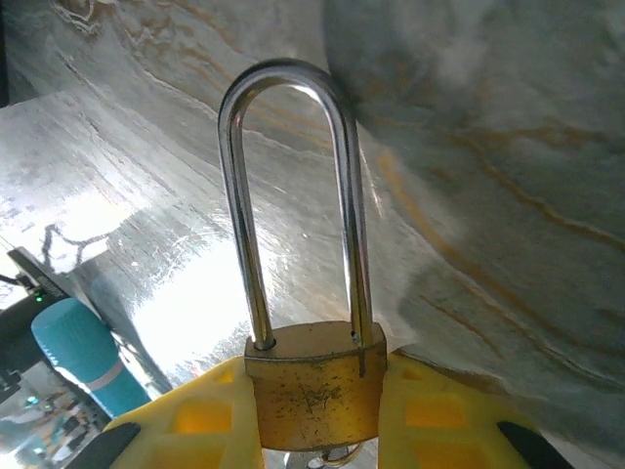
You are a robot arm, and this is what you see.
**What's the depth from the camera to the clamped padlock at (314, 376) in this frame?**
7.7 cm.

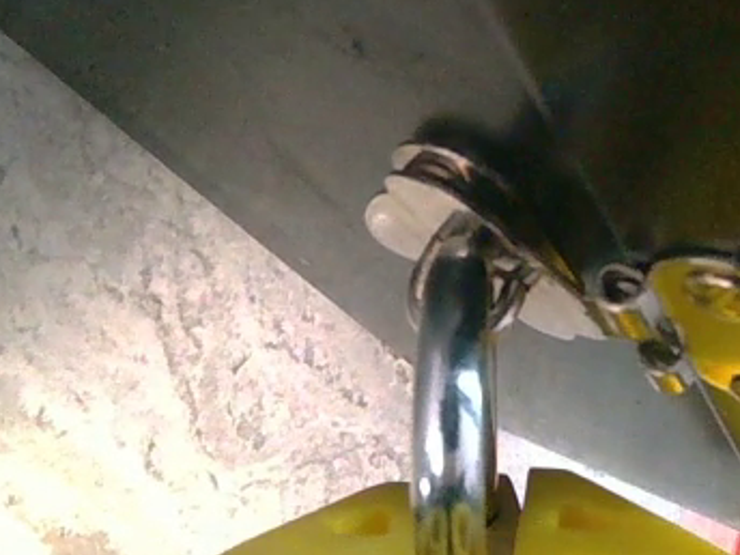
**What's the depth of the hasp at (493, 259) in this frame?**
6.9 cm.

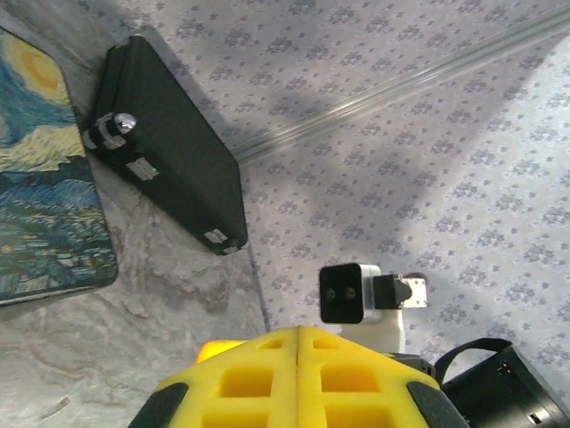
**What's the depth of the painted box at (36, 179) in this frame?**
20.5 cm.

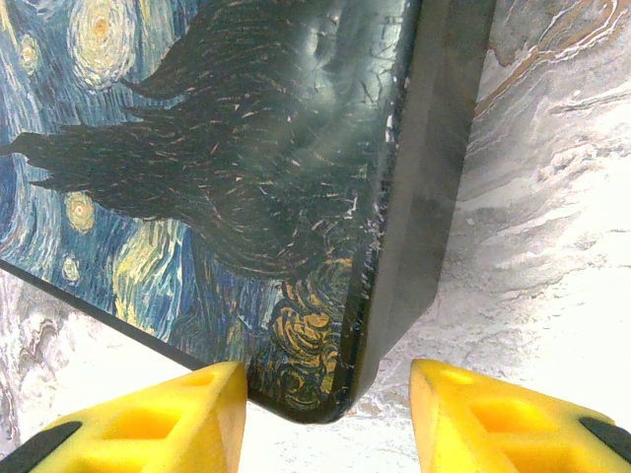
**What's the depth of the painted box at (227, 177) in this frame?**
8.9 cm.

